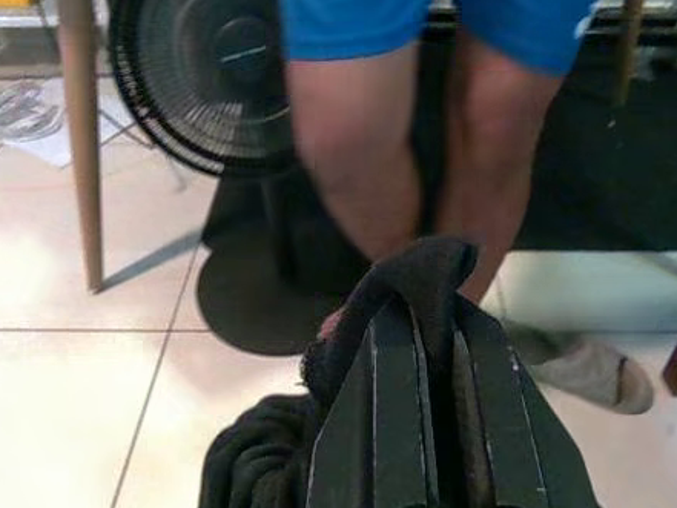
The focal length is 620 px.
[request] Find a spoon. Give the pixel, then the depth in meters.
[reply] I don't see any spoon in this image.
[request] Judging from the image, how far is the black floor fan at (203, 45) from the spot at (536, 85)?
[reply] My estimate is 0.404 m.
